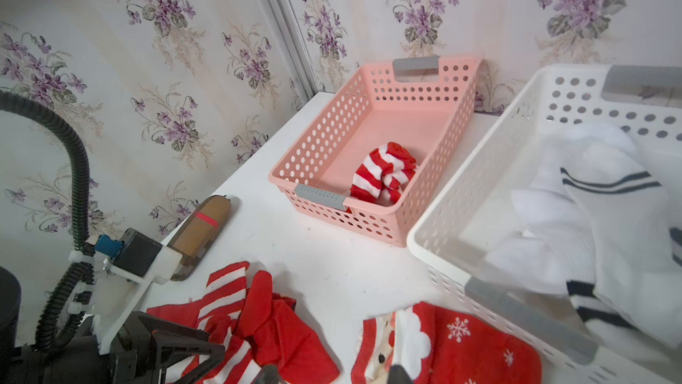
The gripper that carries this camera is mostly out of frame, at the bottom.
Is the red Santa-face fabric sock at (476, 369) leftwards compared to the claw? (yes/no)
no
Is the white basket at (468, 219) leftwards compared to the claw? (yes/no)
no
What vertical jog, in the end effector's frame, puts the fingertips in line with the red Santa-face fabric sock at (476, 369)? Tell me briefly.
It's 13.0 cm down.
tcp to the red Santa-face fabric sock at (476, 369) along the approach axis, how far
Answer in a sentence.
The approach-axis offset between the TCP and the red Santa-face fabric sock at (476, 369) is 10.4 cm.
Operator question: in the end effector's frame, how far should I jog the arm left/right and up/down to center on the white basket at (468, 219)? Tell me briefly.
It's 16.7 cm right and 6.2 cm down.
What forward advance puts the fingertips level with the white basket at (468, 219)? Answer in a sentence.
Along the gripper's pointing direction, the white basket at (468, 219) lies ahead of the fingertips by 24.2 cm.
